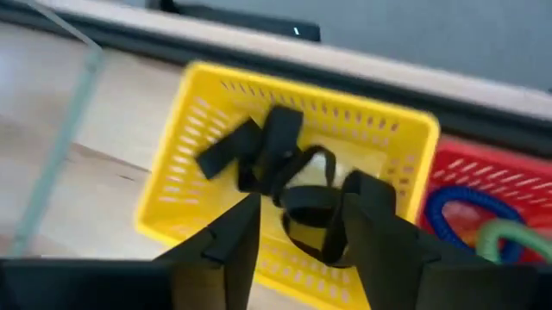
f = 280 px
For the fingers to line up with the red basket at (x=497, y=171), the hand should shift 10.4 cm right.
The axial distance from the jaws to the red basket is 3.7 cm.
